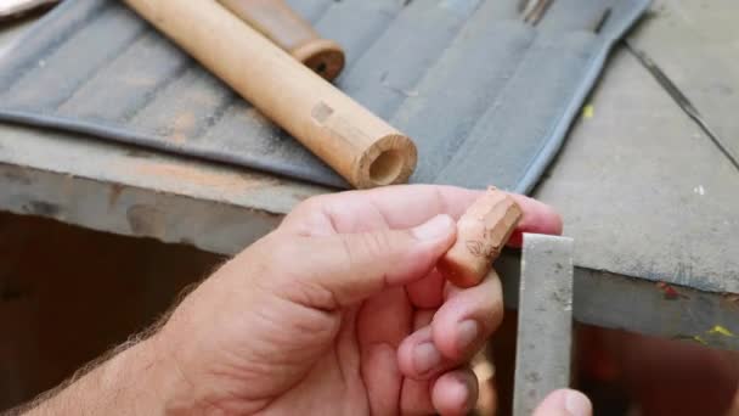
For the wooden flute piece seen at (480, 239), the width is two centimetres.
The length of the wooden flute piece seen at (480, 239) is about four centimetres.
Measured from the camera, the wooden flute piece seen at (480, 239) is forty-seven centimetres away.
